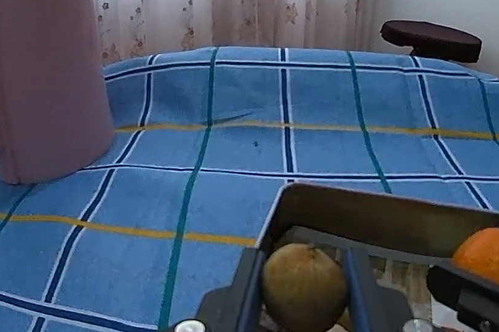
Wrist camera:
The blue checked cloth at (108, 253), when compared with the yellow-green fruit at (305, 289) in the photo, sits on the left.
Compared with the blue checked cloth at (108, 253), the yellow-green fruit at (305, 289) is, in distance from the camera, closer.
